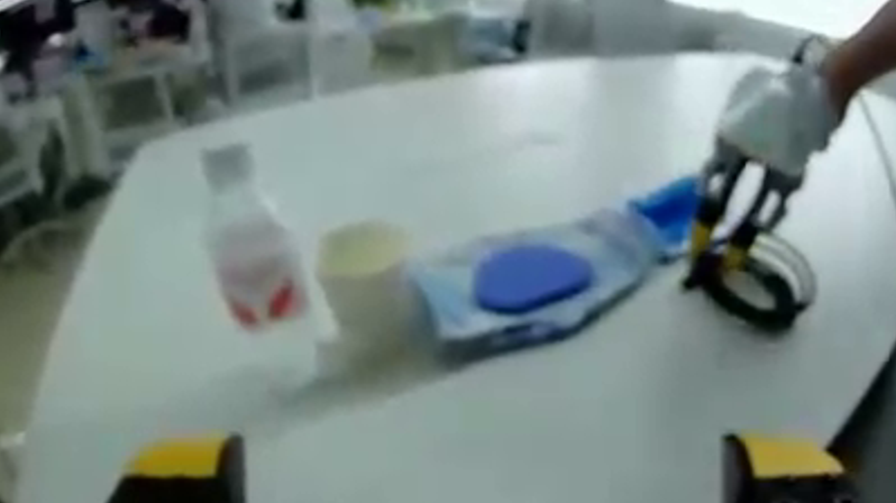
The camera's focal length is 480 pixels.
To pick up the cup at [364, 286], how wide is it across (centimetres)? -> 6 centimetres
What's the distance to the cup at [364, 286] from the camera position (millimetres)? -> 301 millimetres
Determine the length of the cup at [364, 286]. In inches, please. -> 4 inches
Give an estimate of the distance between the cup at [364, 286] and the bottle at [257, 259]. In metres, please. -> 0.07 metres
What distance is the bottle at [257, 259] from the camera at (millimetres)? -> 261 millimetres
